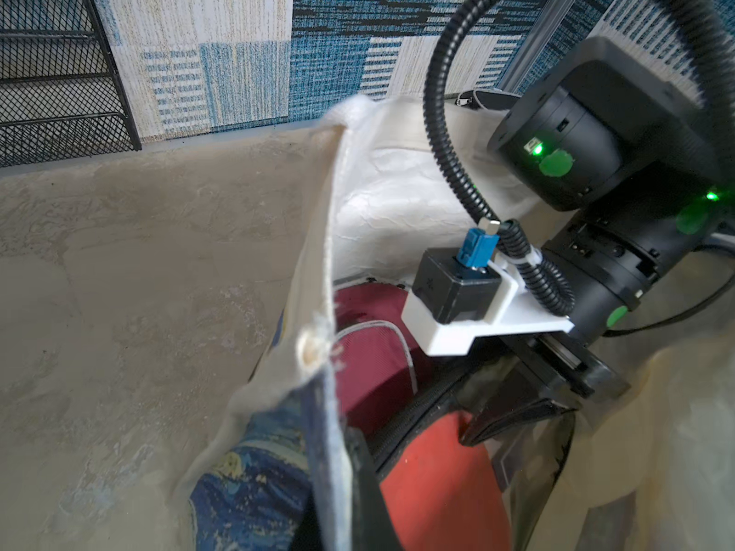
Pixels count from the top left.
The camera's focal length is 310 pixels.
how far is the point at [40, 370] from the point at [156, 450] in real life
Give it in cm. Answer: 12.5 centimeters.
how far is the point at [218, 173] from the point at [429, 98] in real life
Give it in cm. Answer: 37.8 centimeters.
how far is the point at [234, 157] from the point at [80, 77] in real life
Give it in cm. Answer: 17.8 centimeters.
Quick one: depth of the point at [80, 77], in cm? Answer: 31.7 centimeters.
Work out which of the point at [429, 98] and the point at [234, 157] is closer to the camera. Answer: The point at [429, 98].
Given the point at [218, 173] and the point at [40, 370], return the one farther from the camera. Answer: The point at [218, 173].
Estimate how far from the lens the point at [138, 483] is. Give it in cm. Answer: 24.2 centimeters.
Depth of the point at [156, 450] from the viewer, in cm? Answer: 25.4 centimeters.
